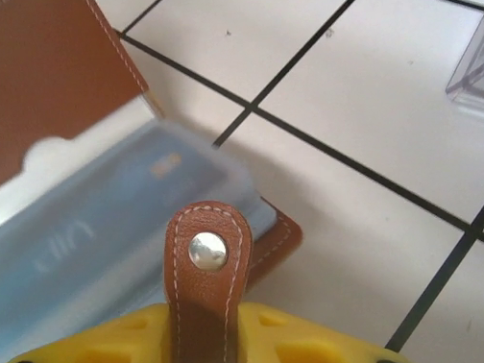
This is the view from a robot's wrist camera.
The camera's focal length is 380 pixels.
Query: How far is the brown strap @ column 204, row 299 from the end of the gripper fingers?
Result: Approximately 0.010 m
